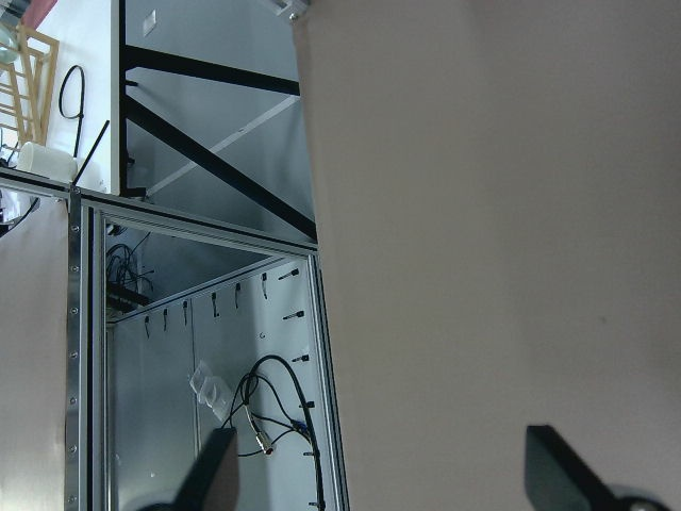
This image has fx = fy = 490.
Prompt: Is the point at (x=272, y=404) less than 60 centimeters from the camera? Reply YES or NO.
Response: NO

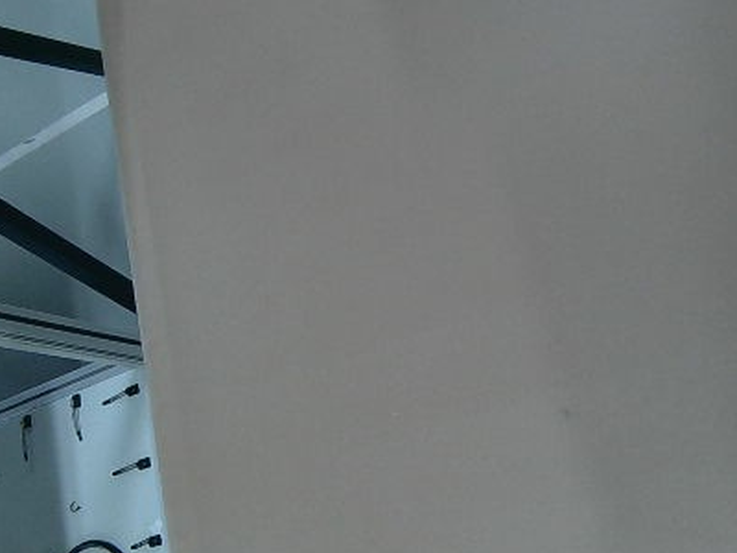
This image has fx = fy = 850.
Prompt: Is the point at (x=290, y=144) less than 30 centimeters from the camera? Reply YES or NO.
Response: NO

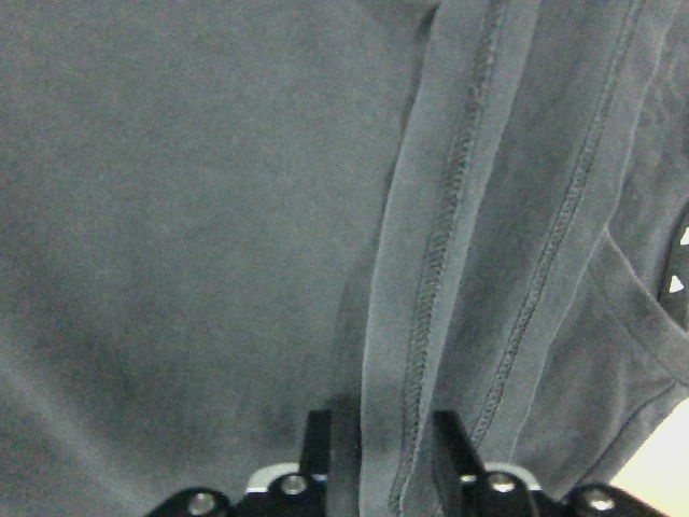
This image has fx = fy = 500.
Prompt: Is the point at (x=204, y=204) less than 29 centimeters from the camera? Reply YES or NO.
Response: YES

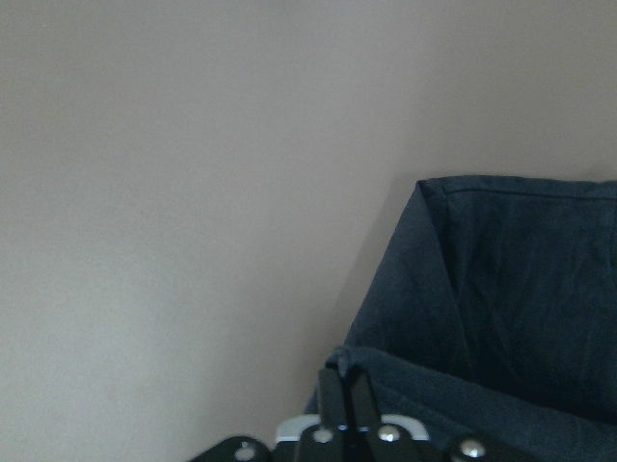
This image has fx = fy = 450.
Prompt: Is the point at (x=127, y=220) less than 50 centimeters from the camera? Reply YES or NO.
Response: YES

